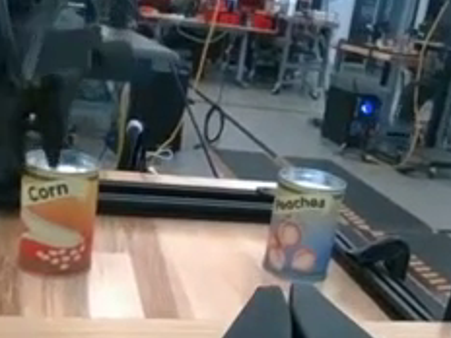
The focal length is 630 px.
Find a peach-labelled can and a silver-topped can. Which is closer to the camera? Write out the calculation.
Peach-labelled can: at (59, 187), depth ≈ 55.2 cm
Silver-topped can: at (300, 228), depth ≈ 63.2 cm
Compare the depths: 55.2 < 63.2
Closer: peach-labelled can
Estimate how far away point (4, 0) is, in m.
0.455
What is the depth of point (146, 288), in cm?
57.9
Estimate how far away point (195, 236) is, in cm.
71.2
